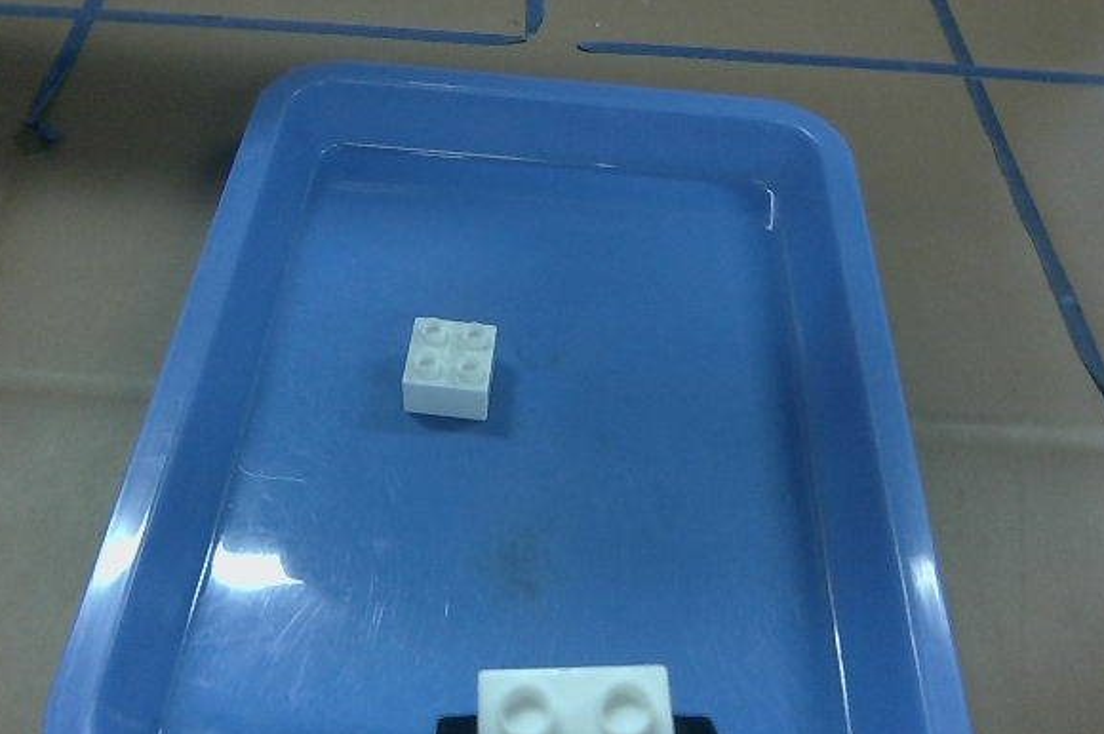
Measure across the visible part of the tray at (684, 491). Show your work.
Physical span ≈ 26.3 cm
Edge pixels: (131, 457), (915, 473)
Span in pixels = sqrt((915 - 131)^2 + (473 - 457)^2) = 784 px
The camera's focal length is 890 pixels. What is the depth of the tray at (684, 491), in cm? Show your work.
Distance from the camera = focal length * physical span / span in pixels = 890 * 26.3 / 784 = 29.9 cm
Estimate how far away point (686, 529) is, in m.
0.320
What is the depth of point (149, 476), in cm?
28.7
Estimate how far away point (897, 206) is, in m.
0.421
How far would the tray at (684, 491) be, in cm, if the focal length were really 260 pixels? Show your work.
Distance from the camera = focal length * physical span / span in pixels = 260 * 26.3 / 784 = 8.7 cm
